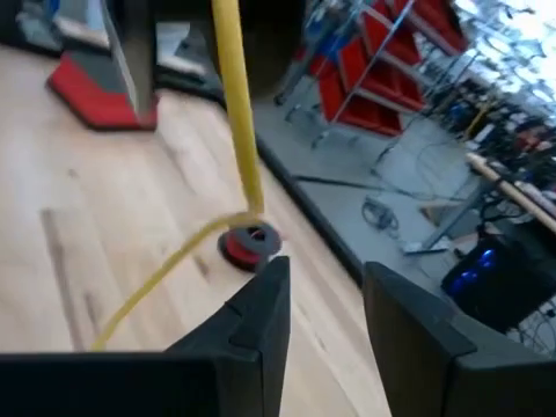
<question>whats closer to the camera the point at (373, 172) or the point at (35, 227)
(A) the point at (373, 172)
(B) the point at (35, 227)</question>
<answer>(B)</answer>
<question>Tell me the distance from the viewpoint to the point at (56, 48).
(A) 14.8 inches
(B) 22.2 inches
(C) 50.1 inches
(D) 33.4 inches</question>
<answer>(B)</answer>
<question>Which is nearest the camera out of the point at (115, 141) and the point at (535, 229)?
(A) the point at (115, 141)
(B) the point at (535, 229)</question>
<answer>(A)</answer>
